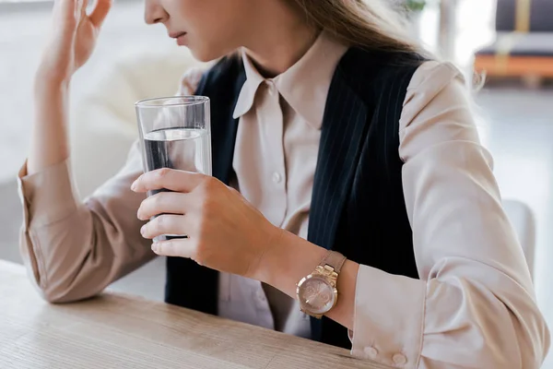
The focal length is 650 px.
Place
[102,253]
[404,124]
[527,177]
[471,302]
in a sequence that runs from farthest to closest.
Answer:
[527,177], [102,253], [404,124], [471,302]

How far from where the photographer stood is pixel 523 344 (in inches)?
33.5

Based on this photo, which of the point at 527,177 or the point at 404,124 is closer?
the point at 404,124

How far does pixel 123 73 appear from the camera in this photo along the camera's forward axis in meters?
2.03

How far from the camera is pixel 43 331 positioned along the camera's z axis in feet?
3.26

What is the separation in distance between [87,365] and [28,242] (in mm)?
452

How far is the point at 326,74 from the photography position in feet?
4.09

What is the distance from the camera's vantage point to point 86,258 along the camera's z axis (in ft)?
4.16

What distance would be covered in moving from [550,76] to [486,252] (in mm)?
6912

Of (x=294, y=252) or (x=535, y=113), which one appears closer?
(x=294, y=252)

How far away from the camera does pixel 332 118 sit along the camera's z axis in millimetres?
1194

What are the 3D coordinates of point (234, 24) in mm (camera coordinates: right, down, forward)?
(-76, -291, 1180)

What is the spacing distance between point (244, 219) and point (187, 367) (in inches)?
8.4

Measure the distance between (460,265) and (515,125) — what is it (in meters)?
4.84

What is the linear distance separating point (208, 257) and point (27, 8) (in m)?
2.80

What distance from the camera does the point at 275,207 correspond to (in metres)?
1.29

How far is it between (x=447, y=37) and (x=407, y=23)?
5.17m

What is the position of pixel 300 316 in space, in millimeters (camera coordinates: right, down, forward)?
(46, 257, 1261)

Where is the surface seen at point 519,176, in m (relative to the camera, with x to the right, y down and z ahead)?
(1.55, -0.05, 4.13)

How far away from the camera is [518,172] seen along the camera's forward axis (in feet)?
13.8

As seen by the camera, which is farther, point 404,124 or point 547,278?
point 547,278

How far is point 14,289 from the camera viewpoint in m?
1.18

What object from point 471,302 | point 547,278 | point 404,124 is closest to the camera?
point 471,302
